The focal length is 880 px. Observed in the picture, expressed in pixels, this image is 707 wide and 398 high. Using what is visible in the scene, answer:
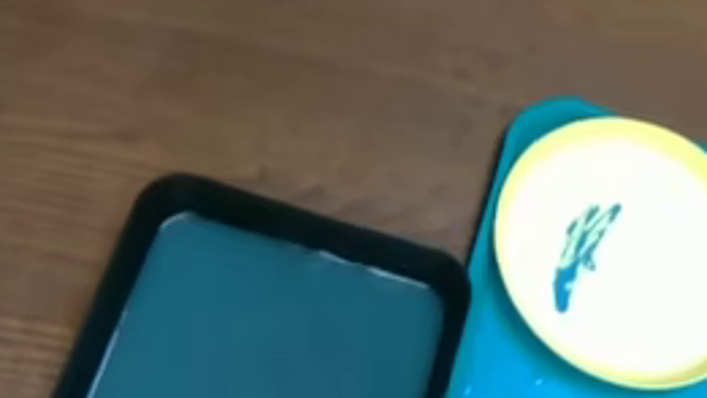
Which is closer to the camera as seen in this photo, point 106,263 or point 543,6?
point 106,263

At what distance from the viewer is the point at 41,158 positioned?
1.792 feet

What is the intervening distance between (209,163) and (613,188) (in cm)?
25.7

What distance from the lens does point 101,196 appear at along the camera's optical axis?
540 millimetres

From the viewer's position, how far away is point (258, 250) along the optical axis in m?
0.53

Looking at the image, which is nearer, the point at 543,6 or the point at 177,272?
the point at 177,272

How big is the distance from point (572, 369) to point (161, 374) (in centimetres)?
23.4

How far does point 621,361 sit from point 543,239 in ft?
0.30

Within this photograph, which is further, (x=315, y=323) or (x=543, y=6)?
(x=543, y=6)

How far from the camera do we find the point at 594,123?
575mm

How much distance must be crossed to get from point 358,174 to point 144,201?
125mm

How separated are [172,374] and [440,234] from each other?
0.578 ft

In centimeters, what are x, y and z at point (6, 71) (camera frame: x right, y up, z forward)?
(-19.5, 7.2, 56.8)

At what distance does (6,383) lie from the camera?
1.603 ft

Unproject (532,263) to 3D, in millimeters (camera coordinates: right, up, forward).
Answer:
(112, -40, 544)

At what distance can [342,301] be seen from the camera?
0.52 m

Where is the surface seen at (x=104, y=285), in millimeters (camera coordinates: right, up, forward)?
(-130, -48, 505)

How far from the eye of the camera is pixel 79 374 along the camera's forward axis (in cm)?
48.5

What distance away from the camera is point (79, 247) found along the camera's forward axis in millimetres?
525

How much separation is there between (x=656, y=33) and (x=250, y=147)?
0.31 meters

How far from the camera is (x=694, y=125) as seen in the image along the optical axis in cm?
61.1
